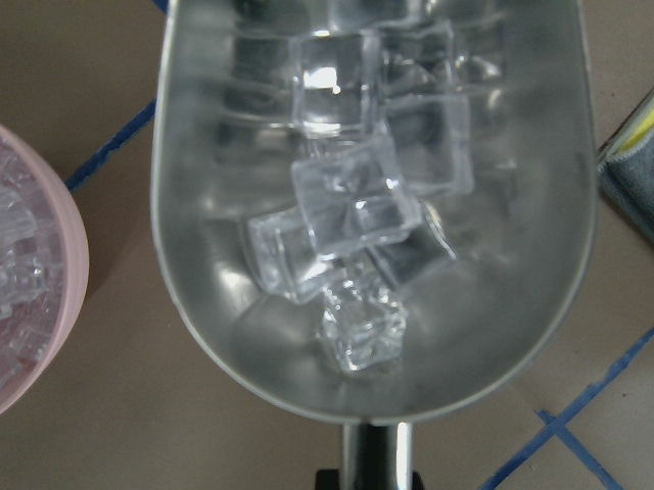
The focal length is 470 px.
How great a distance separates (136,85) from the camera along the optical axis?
0.32 metres

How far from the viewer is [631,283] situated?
0.36m

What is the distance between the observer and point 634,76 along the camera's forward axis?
0.34 metres

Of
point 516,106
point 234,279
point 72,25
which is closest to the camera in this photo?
point 234,279

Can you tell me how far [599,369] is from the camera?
0.37 metres

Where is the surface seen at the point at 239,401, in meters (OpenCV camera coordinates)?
(-0.066, 0.118, 0.352)

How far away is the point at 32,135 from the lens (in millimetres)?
321

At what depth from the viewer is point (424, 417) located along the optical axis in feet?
0.41

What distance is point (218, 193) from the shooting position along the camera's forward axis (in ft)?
0.59

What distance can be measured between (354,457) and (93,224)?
0.920 ft

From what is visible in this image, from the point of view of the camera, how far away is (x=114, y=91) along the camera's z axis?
321mm

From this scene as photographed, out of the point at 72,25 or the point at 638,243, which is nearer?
the point at 72,25

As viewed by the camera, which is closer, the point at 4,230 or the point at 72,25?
the point at 4,230

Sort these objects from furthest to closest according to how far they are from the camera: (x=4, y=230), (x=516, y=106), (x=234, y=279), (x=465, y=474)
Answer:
1. (x=465, y=474)
2. (x=4, y=230)
3. (x=516, y=106)
4. (x=234, y=279)

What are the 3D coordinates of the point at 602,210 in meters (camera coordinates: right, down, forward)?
(0.205, -0.024, 0.353)

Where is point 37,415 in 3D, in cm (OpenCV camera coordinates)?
(-21.2, 12.6, 34.3)

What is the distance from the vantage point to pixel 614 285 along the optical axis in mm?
360

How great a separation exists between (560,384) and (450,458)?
104 mm

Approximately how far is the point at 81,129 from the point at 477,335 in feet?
0.96

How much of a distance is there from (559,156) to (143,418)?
32.3 centimetres

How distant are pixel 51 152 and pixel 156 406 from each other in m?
0.20

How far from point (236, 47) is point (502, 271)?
13.5 cm

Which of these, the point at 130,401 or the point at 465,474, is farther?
the point at 465,474
